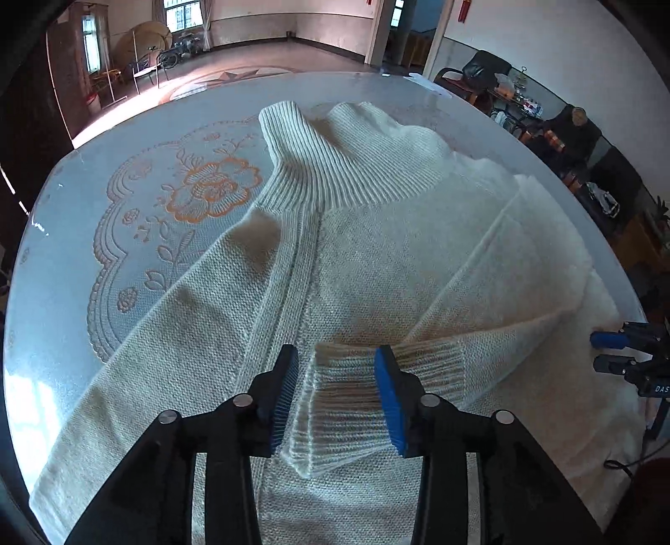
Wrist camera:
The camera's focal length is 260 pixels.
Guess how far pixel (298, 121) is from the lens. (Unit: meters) 0.232 m
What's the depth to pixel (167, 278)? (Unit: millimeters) 155 mm
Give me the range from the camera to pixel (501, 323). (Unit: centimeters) 16.8 cm
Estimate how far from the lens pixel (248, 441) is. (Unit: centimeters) 6.3 cm
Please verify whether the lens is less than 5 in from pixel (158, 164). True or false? False
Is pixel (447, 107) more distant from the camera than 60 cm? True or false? False
